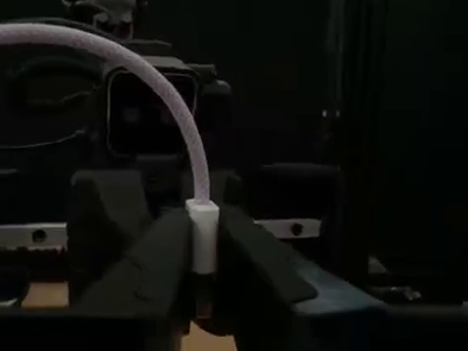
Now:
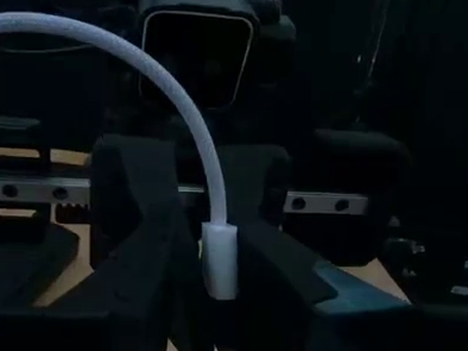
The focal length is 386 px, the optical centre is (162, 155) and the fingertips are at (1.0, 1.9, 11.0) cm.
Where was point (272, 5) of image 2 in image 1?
[208, 69]
